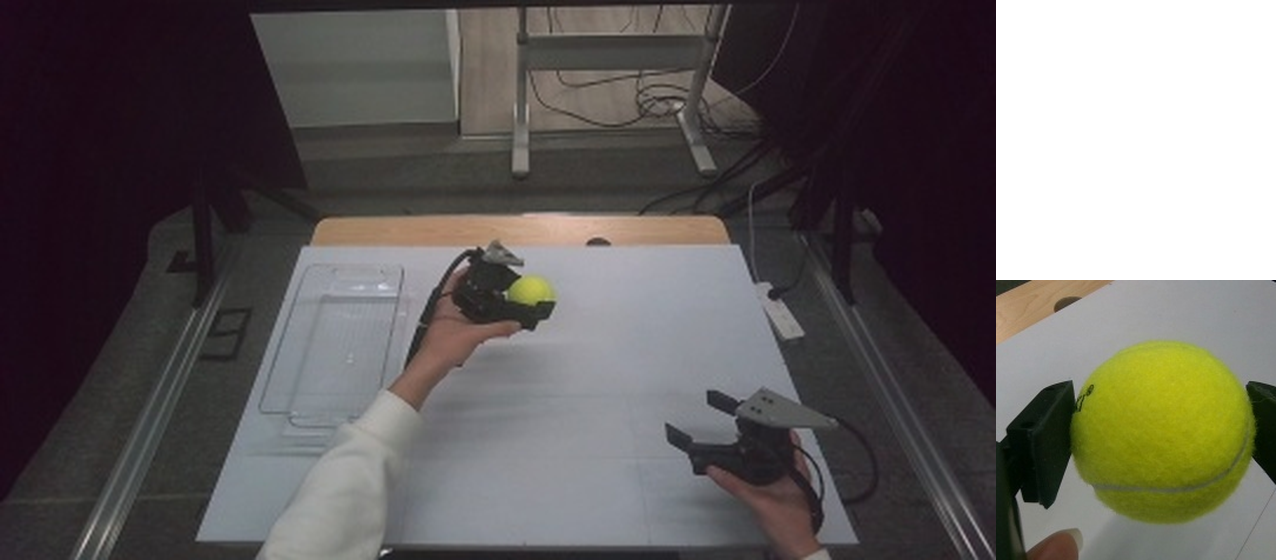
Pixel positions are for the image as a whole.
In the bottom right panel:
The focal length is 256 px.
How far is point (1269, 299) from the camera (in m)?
0.360
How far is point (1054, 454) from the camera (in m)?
0.086
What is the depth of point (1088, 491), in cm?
19.8
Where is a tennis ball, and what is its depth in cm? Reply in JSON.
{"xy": [1161, 428], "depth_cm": 8.1}
